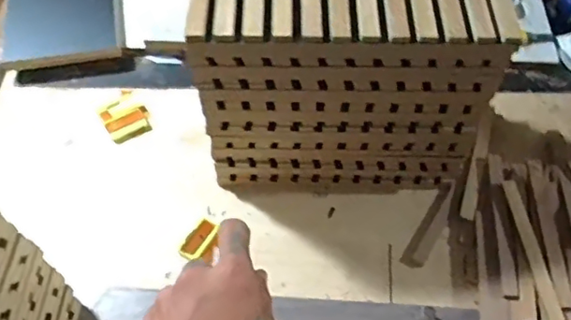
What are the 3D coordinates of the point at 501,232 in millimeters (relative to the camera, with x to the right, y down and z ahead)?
(311, 104, 806)

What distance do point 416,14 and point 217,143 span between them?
31.6 cm

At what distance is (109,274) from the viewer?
803 mm

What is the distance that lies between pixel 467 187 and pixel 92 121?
596mm

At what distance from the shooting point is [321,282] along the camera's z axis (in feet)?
2.597

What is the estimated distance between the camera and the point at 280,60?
641mm

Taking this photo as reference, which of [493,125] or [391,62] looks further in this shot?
[493,125]

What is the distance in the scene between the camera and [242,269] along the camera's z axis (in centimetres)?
33.0

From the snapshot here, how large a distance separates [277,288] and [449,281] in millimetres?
242

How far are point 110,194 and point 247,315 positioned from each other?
61.4 centimetres

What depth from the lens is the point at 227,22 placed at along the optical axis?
61.7 centimetres

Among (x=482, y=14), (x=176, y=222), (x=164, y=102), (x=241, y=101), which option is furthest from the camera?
(x=164, y=102)

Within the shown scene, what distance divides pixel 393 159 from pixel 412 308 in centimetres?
20.8

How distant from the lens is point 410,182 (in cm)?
84.9

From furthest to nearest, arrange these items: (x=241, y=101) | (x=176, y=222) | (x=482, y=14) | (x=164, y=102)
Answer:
1. (x=164, y=102)
2. (x=176, y=222)
3. (x=241, y=101)
4. (x=482, y=14)

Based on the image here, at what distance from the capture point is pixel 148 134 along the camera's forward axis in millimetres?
930

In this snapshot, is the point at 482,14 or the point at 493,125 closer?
the point at 482,14

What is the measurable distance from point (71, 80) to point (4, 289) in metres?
0.470

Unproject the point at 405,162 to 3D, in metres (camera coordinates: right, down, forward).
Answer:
(0.171, 0.003, 0.806)

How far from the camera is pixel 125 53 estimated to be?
3.332ft

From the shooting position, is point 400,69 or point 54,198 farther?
point 54,198

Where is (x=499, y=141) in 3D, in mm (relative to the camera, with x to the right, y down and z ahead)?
(336, -29, 885)

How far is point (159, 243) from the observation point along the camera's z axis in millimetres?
843
